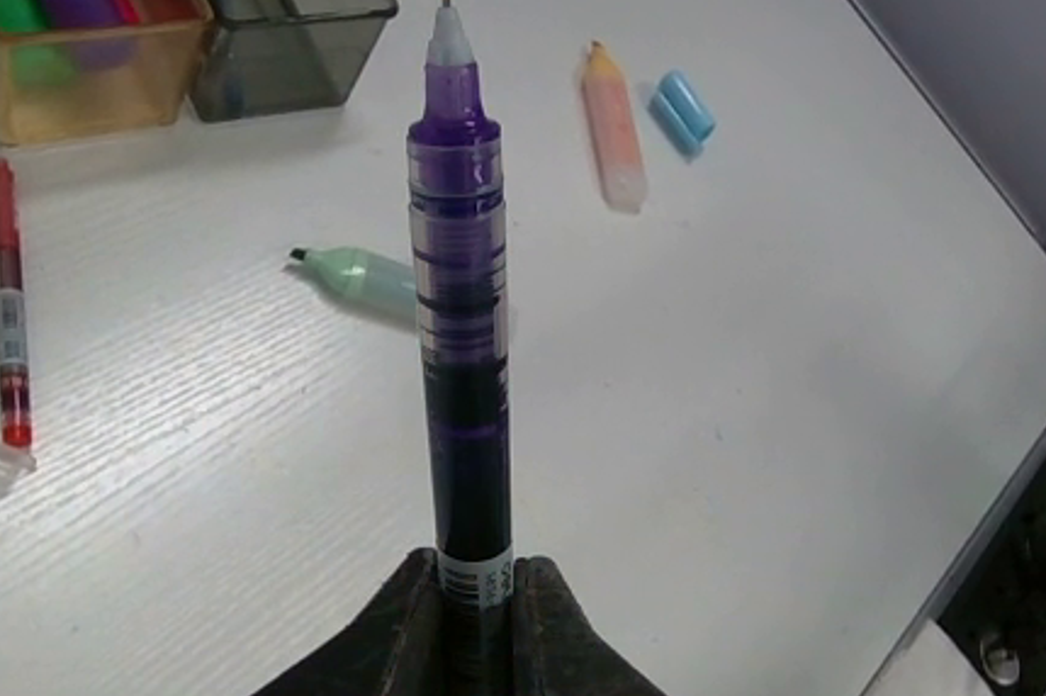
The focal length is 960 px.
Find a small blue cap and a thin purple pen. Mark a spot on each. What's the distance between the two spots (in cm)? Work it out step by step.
Small blue cap: at (677, 108), depth ~ 53.5 cm
Thin purple pen: at (456, 144), depth ~ 8.9 cm
Offset across the image ~ 19.7 cm
Depth offset = 53.5 - 8.9 = 44.6 cm
Distance = sqrt(offset across the image**2 + depth offset**2) = sqrt(19.7**2 + 44.6**2) = 48.8 cm
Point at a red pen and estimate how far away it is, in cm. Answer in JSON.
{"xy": [3, 237], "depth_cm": 34.6}
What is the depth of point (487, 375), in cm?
10.4
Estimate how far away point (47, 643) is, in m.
0.313
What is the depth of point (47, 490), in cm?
33.0
